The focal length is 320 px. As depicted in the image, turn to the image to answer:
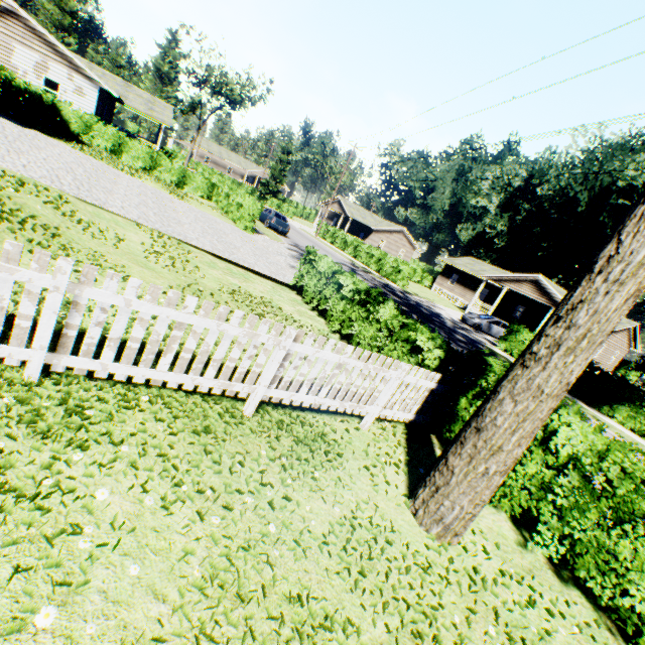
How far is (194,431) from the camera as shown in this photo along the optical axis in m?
3.81

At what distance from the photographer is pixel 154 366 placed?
14.6 ft

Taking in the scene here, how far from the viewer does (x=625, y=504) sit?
4.32m

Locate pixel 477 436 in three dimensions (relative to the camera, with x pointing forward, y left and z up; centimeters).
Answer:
(415, -199, -147)

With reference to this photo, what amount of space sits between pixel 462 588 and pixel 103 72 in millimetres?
48566

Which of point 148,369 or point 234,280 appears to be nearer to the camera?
point 148,369

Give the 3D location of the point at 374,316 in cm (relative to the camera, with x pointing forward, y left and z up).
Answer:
(897, -144, 15)

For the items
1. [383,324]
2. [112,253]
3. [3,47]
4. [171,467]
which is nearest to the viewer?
[171,467]

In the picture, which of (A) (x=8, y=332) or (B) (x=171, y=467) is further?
(A) (x=8, y=332)

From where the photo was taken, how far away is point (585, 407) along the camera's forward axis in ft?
55.7

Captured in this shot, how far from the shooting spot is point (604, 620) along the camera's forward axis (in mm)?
4434

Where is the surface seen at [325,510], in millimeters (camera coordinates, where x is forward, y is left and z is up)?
(3947, -31, -2301)

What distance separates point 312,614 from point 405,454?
3.60m

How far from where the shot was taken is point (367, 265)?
36719 mm

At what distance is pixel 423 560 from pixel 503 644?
987mm

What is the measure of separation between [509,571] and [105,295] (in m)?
6.17

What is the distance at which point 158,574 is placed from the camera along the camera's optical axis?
245 centimetres

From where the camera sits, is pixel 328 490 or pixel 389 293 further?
pixel 389 293

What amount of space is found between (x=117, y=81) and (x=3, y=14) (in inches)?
591

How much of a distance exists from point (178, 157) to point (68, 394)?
70.1 metres

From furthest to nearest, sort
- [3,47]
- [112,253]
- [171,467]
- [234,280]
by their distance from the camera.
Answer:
[3,47], [234,280], [112,253], [171,467]

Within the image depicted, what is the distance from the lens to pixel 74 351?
3.89 m

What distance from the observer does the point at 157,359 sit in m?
4.55
